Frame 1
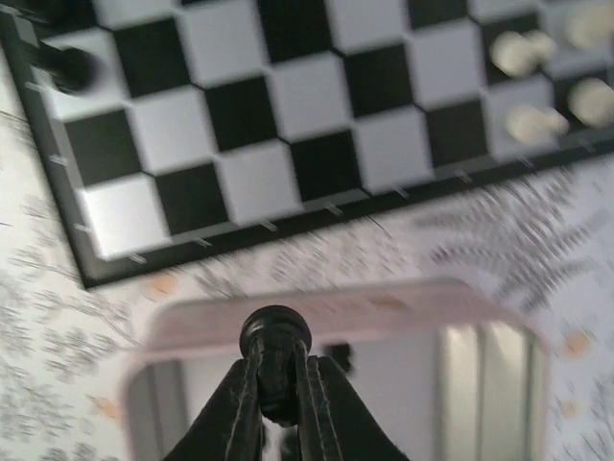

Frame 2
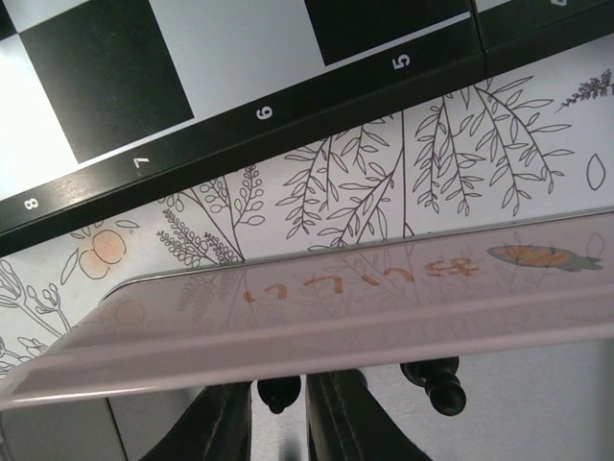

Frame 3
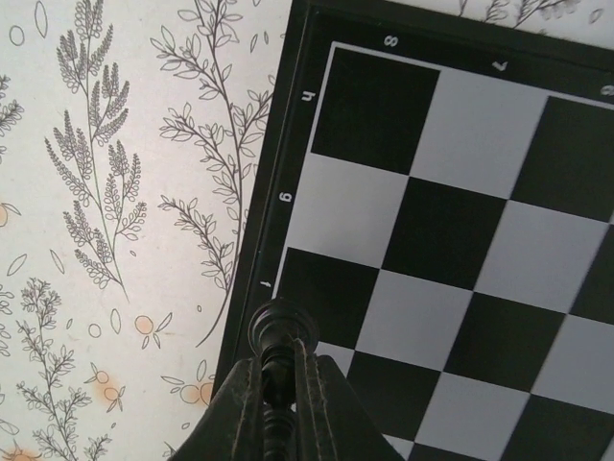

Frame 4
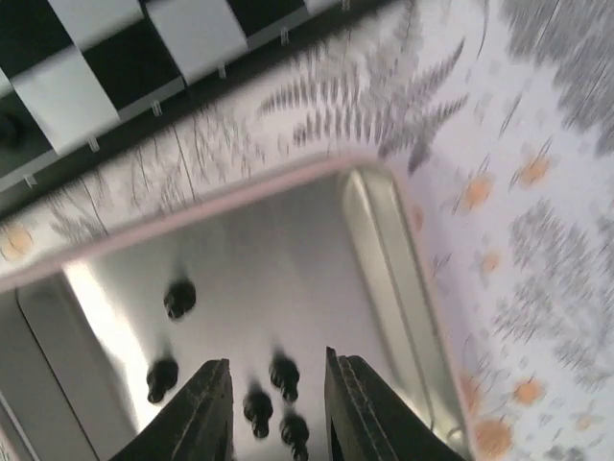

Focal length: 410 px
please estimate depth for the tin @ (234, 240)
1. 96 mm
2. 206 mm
2.
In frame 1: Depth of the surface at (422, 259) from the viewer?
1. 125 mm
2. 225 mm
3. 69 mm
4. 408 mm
2.
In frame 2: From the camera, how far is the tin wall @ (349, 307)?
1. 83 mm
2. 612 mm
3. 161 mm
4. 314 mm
1.
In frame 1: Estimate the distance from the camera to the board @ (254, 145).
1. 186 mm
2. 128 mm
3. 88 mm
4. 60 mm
1.
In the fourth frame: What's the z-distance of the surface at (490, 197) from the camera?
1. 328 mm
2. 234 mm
2.
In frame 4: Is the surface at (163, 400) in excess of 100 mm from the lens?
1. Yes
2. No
1.
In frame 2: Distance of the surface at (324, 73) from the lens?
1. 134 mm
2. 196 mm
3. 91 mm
3.
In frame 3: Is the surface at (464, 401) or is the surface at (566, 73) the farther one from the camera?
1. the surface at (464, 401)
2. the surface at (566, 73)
1.
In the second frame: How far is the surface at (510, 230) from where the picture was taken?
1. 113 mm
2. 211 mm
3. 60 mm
1.
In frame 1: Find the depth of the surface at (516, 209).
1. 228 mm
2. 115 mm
1.
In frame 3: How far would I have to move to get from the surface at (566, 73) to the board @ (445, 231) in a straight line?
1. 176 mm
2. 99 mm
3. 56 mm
3.
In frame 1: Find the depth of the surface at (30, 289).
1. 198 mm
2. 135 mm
1.
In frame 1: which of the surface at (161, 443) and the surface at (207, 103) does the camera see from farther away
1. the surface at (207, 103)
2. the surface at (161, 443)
2.
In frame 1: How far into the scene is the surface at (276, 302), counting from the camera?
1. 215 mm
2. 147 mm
1.
